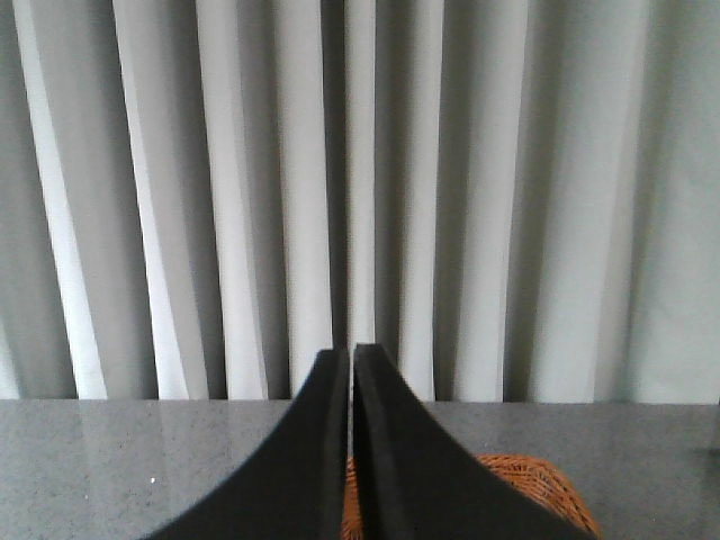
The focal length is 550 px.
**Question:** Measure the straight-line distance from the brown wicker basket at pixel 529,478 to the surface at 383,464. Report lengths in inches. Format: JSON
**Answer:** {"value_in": 21}

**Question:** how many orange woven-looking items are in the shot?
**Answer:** There is one.

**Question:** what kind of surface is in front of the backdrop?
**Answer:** It's a grey speckled surface.

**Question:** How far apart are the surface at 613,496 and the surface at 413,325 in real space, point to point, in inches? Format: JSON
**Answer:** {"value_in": 12}

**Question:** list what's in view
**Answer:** Pale pleated curtains, a grey speckled surface, an orange basket-like item and the dark gripper in front of it.

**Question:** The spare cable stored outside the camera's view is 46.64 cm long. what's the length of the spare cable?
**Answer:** The spare cable is 46.64 cm long.

